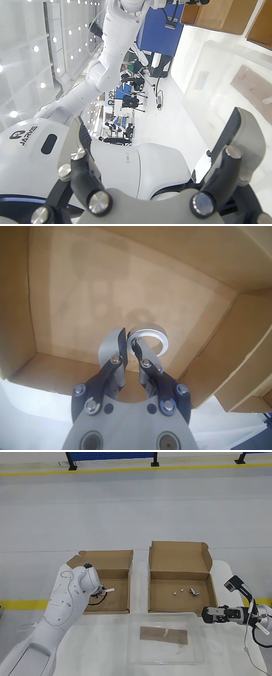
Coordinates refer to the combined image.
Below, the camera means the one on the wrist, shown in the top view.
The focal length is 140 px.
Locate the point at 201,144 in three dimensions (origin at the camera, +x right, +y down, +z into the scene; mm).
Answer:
(735, 350, 1468)

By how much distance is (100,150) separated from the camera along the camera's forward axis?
18.87 inches

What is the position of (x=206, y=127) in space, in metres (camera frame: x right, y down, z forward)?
(0.201, 0.042, 0.373)

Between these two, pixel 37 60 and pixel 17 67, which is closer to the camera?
pixel 17 67

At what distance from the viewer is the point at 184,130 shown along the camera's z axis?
1829mm

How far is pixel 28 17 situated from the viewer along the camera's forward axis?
157.52 inches

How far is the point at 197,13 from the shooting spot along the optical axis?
1.748 ft

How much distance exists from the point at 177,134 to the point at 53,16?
5782 millimetres

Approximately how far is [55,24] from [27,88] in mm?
2506

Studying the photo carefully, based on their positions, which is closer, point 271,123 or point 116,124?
point 271,123

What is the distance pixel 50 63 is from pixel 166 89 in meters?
4.79

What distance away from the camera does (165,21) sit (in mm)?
1227

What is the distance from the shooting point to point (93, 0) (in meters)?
6.50

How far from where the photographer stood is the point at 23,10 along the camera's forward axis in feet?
12.39

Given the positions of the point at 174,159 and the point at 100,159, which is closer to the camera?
the point at 100,159

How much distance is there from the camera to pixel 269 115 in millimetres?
255

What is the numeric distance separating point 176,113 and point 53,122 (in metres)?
1.88

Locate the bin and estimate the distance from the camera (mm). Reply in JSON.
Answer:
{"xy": [250, 101], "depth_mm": 298}
